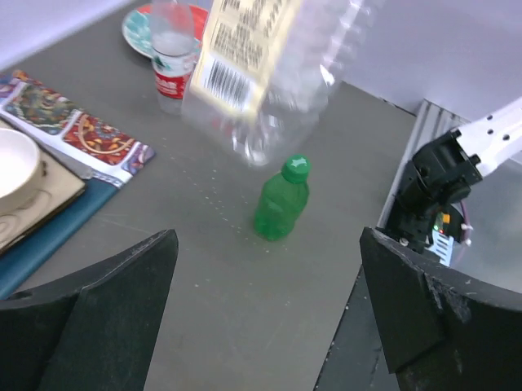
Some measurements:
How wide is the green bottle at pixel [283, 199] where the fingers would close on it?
roughly 5.7 centimeters
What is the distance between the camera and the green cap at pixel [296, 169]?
roughly 35.5 centimeters
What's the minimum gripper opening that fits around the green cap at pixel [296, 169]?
roughly 3.1 centimeters
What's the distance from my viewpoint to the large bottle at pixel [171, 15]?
roughly 43.6 centimeters
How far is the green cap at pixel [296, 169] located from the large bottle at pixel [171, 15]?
roughly 28.5 centimeters
